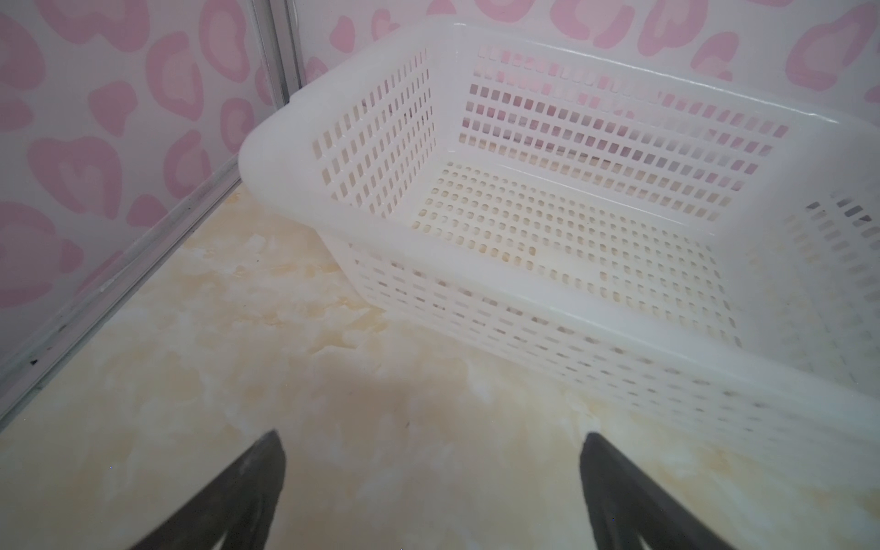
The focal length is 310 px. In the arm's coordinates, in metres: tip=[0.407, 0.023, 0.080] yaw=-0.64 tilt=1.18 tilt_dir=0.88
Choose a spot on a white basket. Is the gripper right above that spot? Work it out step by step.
White basket: at (621, 222)
Spot straight below the gripper: (409, 491)
Error right in the image ≈ 0.187 m
Error up in the image ≈ 0.192 m
Image right, in the arm's axes = (cos(yaw), sin(yaw)) = (cos(-0.64), sin(-0.64)) = (0.802, -0.597)
Image up, in the arm's axes = (-sin(yaw), cos(yaw)) = (0.597, 0.802)
Move = error right × image right + error up × image up = 0.187 × (0.802, -0.597) + 0.192 × (0.597, 0.802) = (0.265, 0.042) m
Goal = tip + move = (0.407, 0.023) + (0.265, 0.042) = (0.672, 0.065) m
Length of the move = √(0.265² + 0.042²) = 0.268 m
Lined up (within 0.02 m)? 0.268 ≥ 0.02, so no
